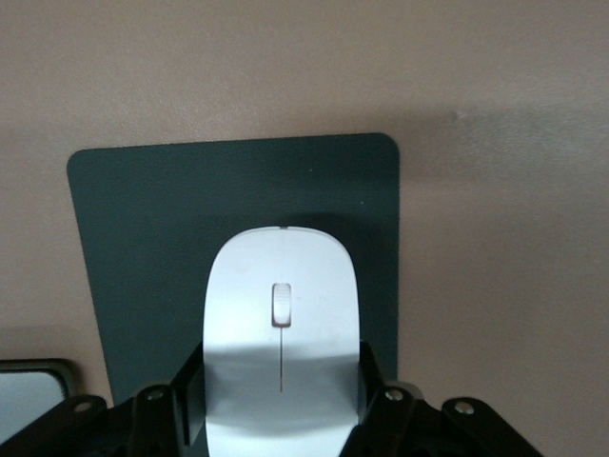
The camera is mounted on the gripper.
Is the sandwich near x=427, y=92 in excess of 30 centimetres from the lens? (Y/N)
The camera can't see the sandwich from here.
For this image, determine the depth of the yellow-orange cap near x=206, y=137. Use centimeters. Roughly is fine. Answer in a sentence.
I don't see any yellow-orange cap in this image.
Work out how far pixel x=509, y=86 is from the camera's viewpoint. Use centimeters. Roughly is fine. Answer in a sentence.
The camera is 17 centimetres from pixel x=509, y=86.
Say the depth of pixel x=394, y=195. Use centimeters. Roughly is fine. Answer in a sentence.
It's roughly 18 centimetres from the lens.
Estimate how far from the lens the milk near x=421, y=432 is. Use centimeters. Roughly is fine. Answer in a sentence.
I can't tell, because I don't see any milk.
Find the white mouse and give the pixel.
x=283, y=333
